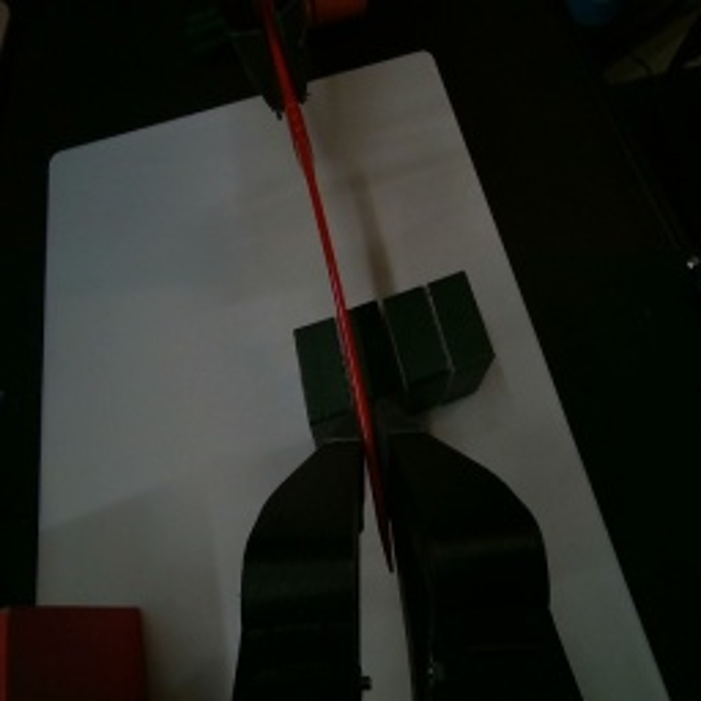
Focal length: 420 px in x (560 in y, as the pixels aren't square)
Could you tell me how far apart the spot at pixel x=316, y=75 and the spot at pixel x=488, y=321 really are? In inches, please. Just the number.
7.5
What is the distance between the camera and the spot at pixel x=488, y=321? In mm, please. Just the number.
234
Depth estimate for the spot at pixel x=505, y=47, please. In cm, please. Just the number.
31.3
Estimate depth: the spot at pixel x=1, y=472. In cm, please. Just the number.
21.9
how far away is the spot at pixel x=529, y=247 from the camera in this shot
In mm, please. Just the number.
250
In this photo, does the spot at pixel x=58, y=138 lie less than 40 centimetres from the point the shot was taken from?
Yes.
